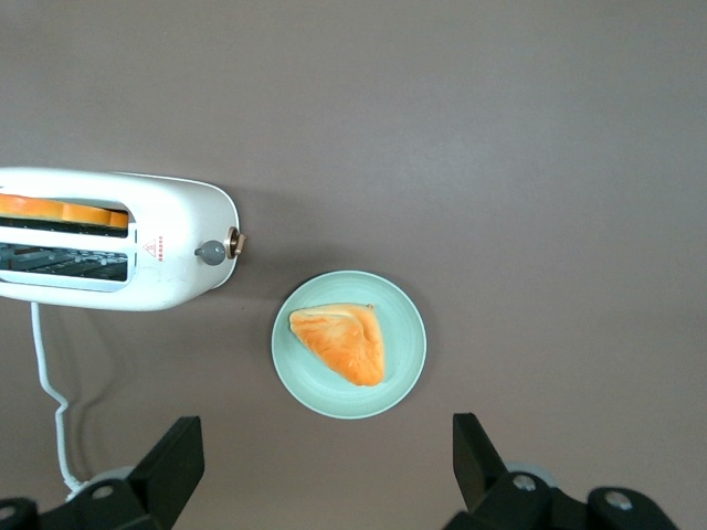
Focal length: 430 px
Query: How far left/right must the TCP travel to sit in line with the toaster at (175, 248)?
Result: Lining my fingers up with the toaster at (175, 248) takes a sideways move of 16.1 cm left.
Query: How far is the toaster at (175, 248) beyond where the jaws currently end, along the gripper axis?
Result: For the fingertips to be even with the toaster at (175, 248), the arm must advance 24.3 cm.
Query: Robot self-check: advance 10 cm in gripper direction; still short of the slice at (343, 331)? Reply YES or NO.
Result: YES
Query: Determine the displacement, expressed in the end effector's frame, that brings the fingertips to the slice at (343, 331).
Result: Measured from the fingertips in the gripper's own frame, the slice at (343, 331) lies 1.1 cm left, 7.4 cm down and 35.9 cm forward.
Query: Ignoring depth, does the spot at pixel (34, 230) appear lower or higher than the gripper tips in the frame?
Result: In the frame, the spot at pixel (34, 230) appears higher than the gripper tips.
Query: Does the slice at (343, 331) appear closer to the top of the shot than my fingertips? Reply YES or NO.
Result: YES.
